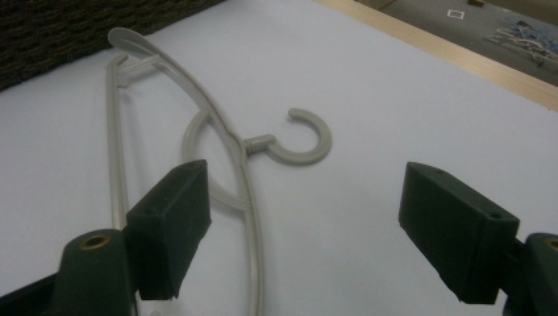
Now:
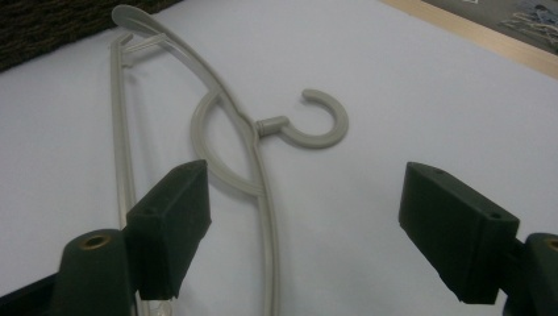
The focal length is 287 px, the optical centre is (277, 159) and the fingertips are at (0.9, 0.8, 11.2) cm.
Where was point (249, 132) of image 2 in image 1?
[237, 149]
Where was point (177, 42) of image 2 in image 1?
[170, 63]
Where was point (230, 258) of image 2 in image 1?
[218, 271]
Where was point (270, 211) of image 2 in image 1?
[256, 224]
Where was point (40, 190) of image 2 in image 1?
[36, 202]
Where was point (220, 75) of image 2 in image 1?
[211, 95]
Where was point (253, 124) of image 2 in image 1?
[241, 142]
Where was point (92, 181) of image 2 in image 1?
[87, 195]
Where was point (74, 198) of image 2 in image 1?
[69, 210]
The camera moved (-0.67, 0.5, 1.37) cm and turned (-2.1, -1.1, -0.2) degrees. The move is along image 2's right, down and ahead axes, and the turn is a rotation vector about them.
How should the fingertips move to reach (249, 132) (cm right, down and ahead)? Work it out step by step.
In image 1: (237, 149)
Lens distortion: small
Without the rotation = (237, 149) rotated by (2.1, 1.1, 0.2) degrees = (243, 138)
Disparity in x = 243 − 249 = -6 px, too small to triangulate
Depth ≈ 23.3 cm
Right of the camera = (x − centre x) × depth / focal length = (249 − 277) × 23.3 / 287 = -2.3 cm
Down from the camera = (y − centre y) × depth / focal length = (132 − 159) × 23.3 / 287 = -2.2 cm
Offset = (right, down, depth) − fingertips = (-2.3, -2.2, 23.3) − (0.9, 0.8, 11.2) = (-3.2, -3.0, 12.1) cm
Would closing now pinch that exact spot? no
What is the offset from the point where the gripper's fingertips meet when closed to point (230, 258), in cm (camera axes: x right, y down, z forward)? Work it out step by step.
In image 1: (218, 271)
Lens distortion: small
Without the rotation = (218, 271) rotated by (2.1, 1.1, 0.2) degrees = (224, 258)
Disparity in x = 224 − 230 = -6 px, too small to triangulate
Depth ≈ 18.0 cm
Right of the camera = (x − centre x) × depth / focal length = (230 − 277) × 18.0 / 287 = -2.9 cm
Down from the camera = (y − centre y) × depth / focal length = (258 − 159) × 18.0 / 287 = 6.2 cm
Offset = (right, down, depth) − fingertips = (-2.9, 6.2, 18.0) − (0.9, 0.8, 11.2) = (-3.8, 5.4, 6.8) cm
Would closing now pinch that exact spot? no
